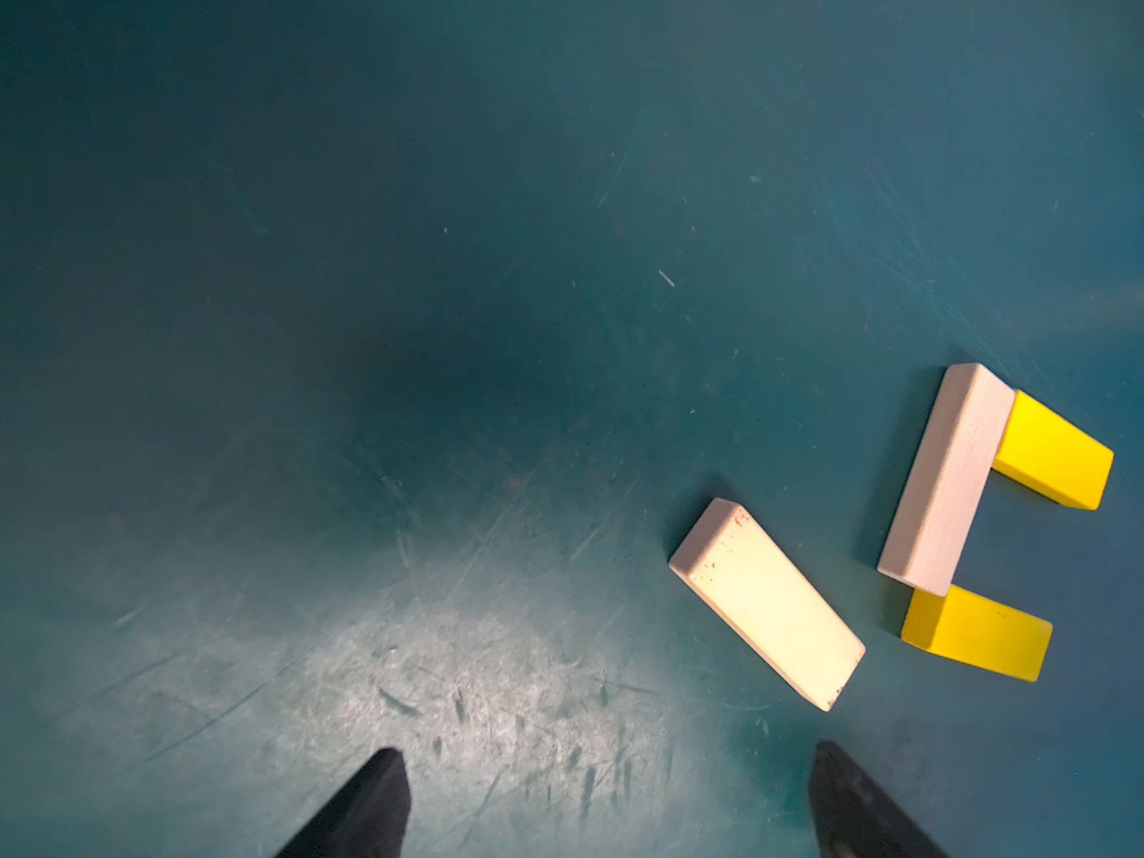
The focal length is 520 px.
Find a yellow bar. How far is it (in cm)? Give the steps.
Location: (961, 627)
Endpoints: (966, 663), (988, 599)
Size in pixels = √((988 − 966)² + (663 − 599)²) = 68 px
True size ≈ 2.8 cm
Depth = focal length × true size ÷ size in pixels = 520 × 2.8 ÷ 68 = 21.4 cm
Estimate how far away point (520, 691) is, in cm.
15.8
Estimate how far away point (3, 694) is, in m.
0.11
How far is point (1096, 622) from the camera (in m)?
0.29
